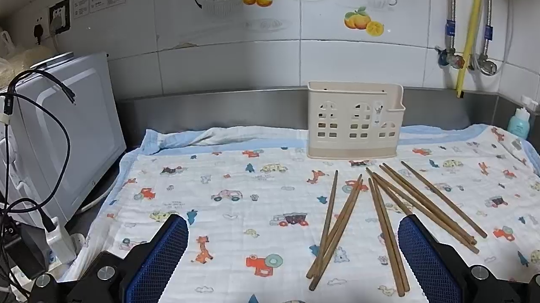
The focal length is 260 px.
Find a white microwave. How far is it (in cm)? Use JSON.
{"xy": [88, 164], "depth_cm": 38.6}
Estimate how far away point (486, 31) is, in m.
0.522
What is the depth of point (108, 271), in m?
0.062
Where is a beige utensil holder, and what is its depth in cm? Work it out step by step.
Location: (354, 120)
Opposite edges: (355, 159), (356, 82)
Size in pixels = √((356 - 355)² + (159 - 82)²) = 77 px
Actual size ≈ 15.8 cm
Depth = focal length × actual size / size in pixels = 260 × 15.8 / 77 = 53.4 cm
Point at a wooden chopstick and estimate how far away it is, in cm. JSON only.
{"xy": [456, 208], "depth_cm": 36.6}
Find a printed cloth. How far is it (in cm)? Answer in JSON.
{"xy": [237, 300], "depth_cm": 24.8}
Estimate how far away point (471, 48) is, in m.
0.567
